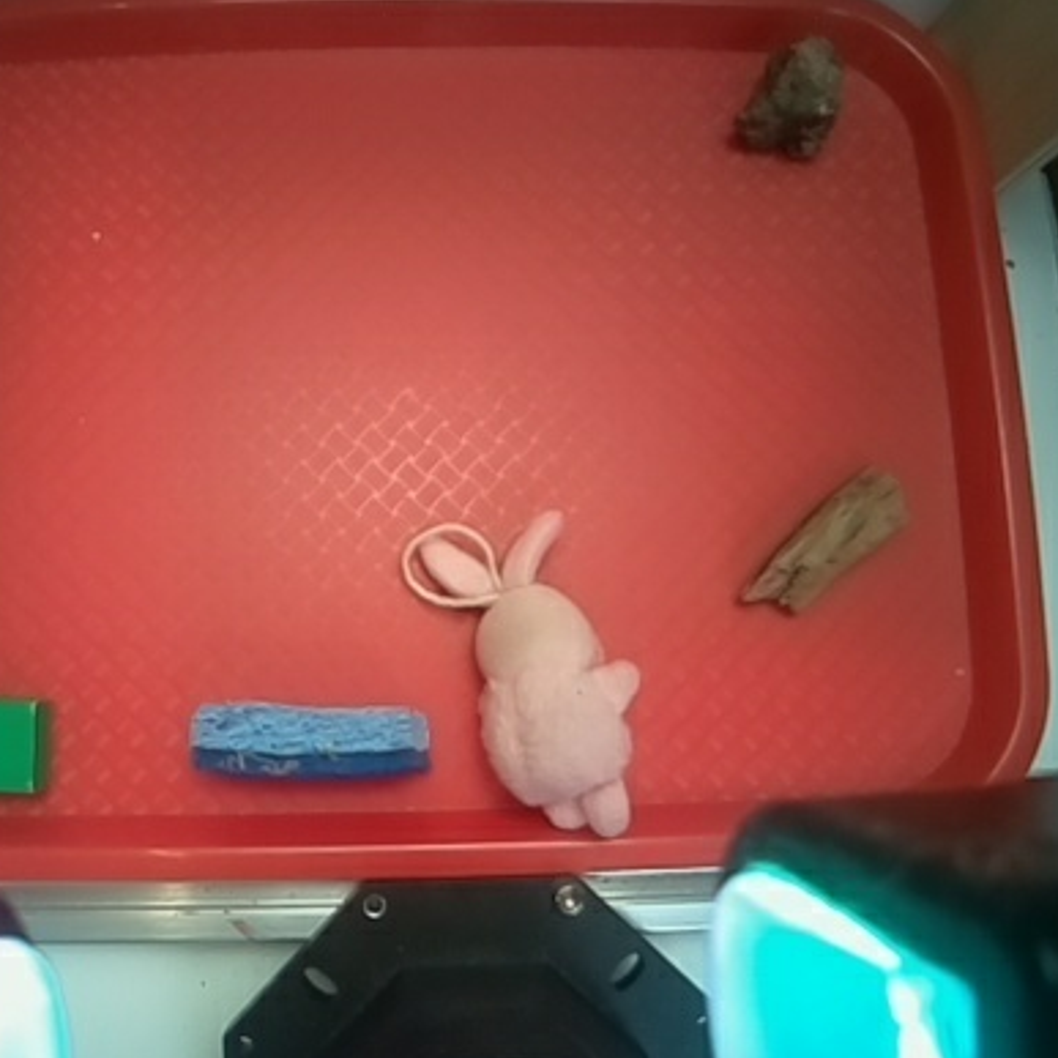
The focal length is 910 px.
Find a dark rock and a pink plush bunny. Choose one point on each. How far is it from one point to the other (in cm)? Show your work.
Dark rock: at (794, 99), depth ≈ 30.6 cm
Pink plush bunny: at (550, 703), depth ≈ 27.9 cm
Difference in the image plane ≈ 22.9 cm
Depth difference = 30.6 - 27.9 = 2.7 cm
Total distance = sqrt(difference in the image plane^2 + depth difference^2) = sqrt(22.9^2 + 2.7^2) = 23.1 cm
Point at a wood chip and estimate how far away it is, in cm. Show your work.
Pixel: (829, 542)
Edge pixels: (760, 603), (898, 483)
Span in the image = sqrt((898 - 760)^2 + (603 - 483)^2) = 183 px
True span ≈ 6.4 cm
Distance = focal length * true span / span in the image = 910 * 6.4 / 183 = 31.8 cm
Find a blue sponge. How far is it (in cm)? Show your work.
Pixel: (310, 739)
Edge pixels: (189, 740), (427, 745)
Span in the image = sqrt((427 - 189)^2 + (745 - 740)^2) = 238 px
True span ≈ 7.5 cm
Distance = focal length * true span / span in the image = 910 * 7.5 / 238 = 28.7 cm
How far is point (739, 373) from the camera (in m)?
0.314
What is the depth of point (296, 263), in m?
0.316
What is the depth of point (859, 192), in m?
0.321
